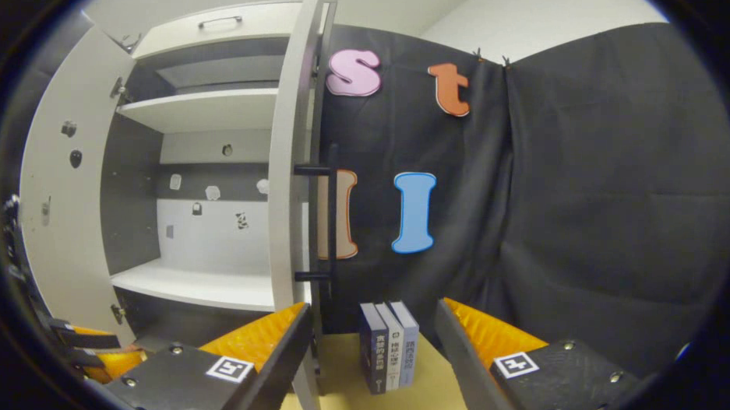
Can you tell how far the spot at pixel column 446, row 295 is from the camera? Tell me briefly.
Along the camera's viewing axis, the spot at pixel column 446, row 295 is 814 millimetres out.

Can you tell how far the spot at pixel column 246, row 350 is from the camera? Tell me briefly.
Along the camera's viewing axis, the spot at pixel column 246, row 350 is 86 millimetres out.

Can you tell how far the spot at pixel column 235, row 215 is from the camera? Tell me briefly.
Along the camera's viewing axis, the spot at pixel column 235, row 215 is 652 millimetres out.

Can you tell how far the spot at pixel column 349, row 247 is from the camera? Tell me briefly.
Along the camera's viewing axis, the spot at pixel column 349, row 247 is 775 millimetres out.

Can you tell how far the spot at pixel column 223, row 81 is from the camera? Tell me briefly.
Along the camera's viewing axis, the spot at pixel column 223, row 81 is 585 millimetres out.

Can you tell how far the spot at pixel column 259, row 312 is from the camera? Tell me briefly.
Along the camera's viewing axis, the spot at pixel column 259, row 312 is 419 millimetres out.

